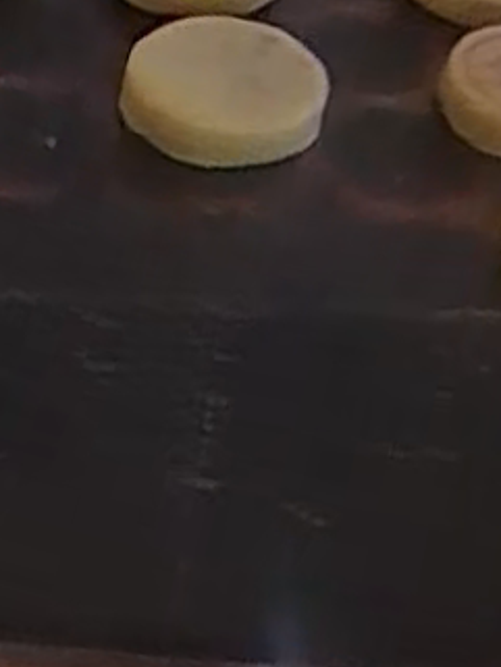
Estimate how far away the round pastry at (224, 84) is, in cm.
65.5
